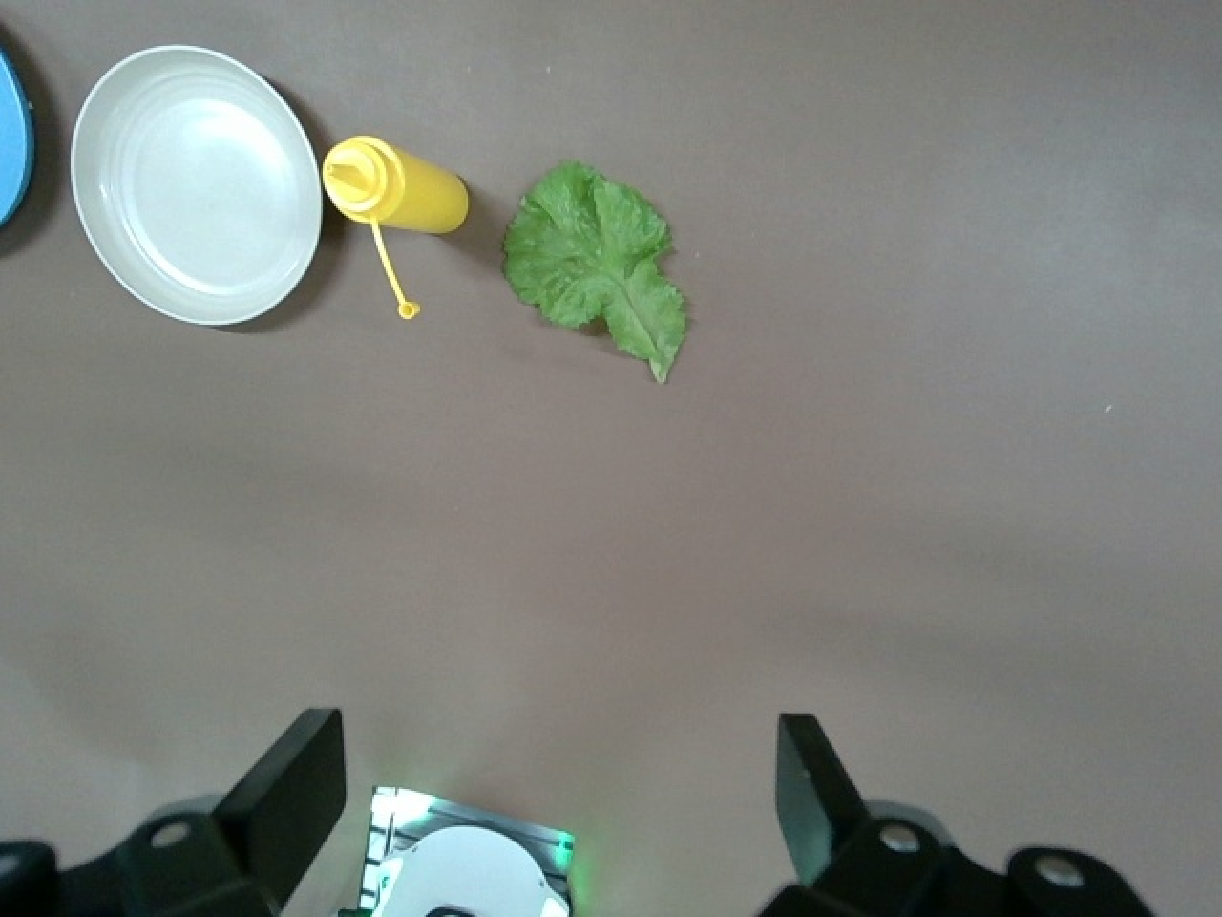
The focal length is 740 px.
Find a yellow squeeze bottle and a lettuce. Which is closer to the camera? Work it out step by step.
Yellow squeeze bottle: pixel (379, 186), depth ≈ 41.7 cm
Lettuce: pixel (587, 239), depth ≈ 54.4 cm
Comparison: 41.7 < 54.4
Answer: yellow squeeze bottle
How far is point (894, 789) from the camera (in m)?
0.648
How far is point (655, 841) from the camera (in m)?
0.687
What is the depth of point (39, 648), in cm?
70.2
